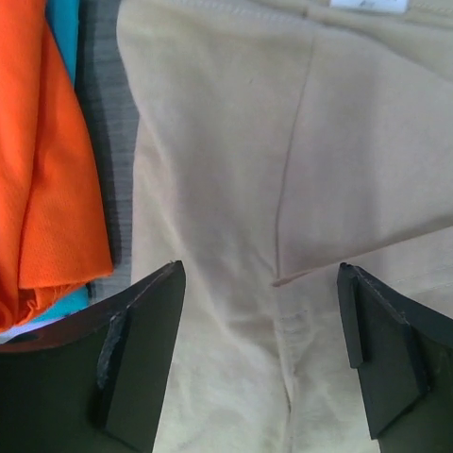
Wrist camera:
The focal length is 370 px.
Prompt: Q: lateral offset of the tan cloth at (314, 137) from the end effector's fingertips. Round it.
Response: 2 cm to the right

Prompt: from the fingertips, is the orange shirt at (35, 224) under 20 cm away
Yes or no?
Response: yes

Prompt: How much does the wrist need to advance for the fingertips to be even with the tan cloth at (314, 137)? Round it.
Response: 5 cm

